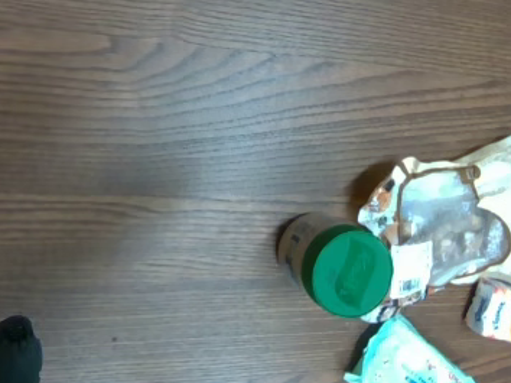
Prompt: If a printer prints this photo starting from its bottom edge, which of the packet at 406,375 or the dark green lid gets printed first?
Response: the packet

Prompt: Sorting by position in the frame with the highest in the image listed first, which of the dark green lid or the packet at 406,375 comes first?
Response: the dark green lid

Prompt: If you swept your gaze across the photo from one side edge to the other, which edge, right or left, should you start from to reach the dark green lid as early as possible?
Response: right

